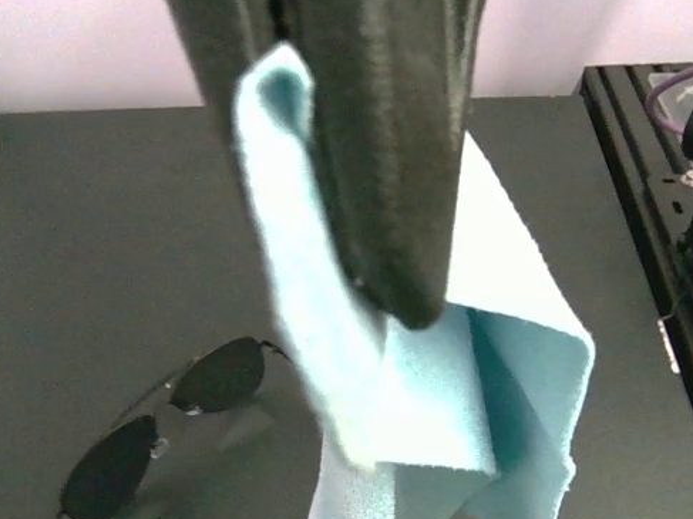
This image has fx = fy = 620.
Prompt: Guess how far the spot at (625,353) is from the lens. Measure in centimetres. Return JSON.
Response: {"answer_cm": 38.7}

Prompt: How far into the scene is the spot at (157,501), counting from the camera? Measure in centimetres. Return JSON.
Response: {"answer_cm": 34.6}

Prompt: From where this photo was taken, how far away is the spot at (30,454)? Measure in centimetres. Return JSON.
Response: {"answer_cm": 37.7}

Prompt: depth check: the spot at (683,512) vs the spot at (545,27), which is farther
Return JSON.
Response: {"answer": "spot at (545,27)"}

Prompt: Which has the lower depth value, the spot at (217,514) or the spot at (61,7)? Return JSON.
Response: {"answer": "spot at (217,514)"}

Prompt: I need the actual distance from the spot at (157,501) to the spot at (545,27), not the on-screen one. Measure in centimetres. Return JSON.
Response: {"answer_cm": 57.6}

